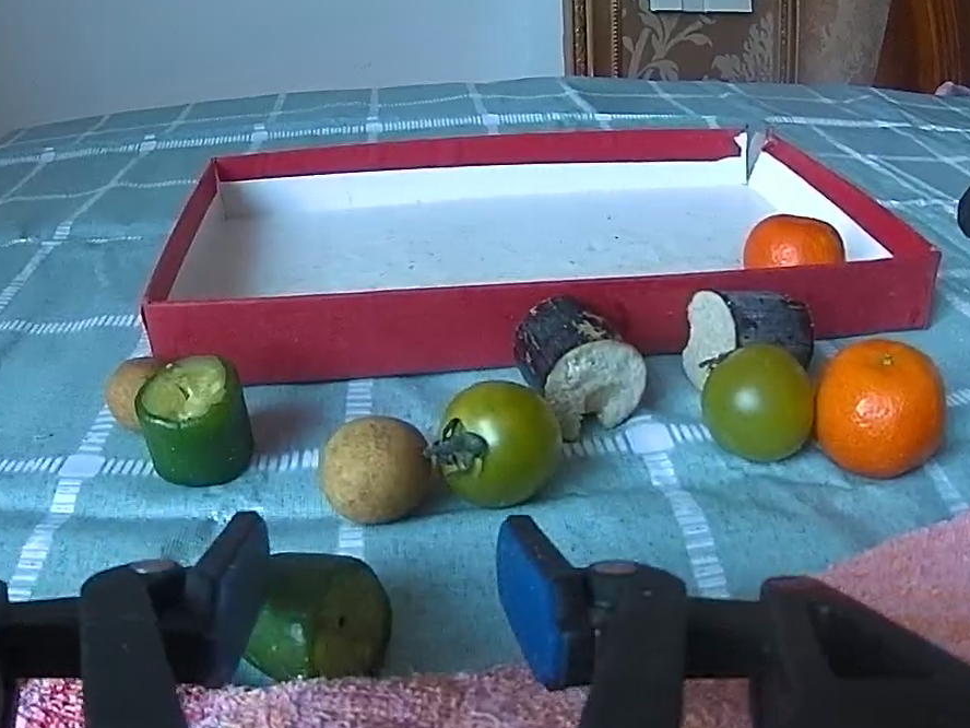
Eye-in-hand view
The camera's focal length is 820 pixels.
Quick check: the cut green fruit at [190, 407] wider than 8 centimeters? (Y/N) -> N
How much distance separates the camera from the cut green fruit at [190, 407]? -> about 23.1 centimeters
